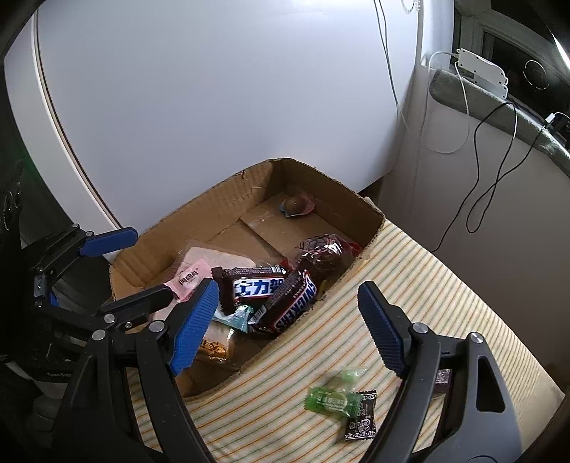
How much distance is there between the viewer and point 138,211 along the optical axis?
0.679 feet

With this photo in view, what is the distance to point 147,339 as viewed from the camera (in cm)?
6.1

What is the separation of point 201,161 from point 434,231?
0.615 meters

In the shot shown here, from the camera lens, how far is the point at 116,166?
6.41 inches

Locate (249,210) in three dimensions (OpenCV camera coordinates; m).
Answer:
(-0.049, -0.020, 0.295)

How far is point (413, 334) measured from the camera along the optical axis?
66 millimetres

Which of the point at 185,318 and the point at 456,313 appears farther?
the point at 456,313

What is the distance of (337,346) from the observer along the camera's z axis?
0.182 metres

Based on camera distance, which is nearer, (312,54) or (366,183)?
(312,54)

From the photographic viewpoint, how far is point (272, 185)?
304 mm

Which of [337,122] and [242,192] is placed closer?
[242,192]

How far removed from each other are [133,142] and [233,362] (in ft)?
0.725

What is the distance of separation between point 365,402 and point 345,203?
8.30 inches

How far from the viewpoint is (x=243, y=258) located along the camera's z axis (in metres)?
0.216

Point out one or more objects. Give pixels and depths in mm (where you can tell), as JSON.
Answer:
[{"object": "dark wrapped cake", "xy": [322, 258], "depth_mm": 204}, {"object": "small teal packet", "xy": [237, 317], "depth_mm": 168}, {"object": "black-wrapped candy", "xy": [362, 415]}]

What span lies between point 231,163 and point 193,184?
53 millimetres

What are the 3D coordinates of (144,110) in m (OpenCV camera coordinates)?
(-0.132, -0.107, 0.151)

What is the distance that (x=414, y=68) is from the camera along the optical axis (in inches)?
13.60
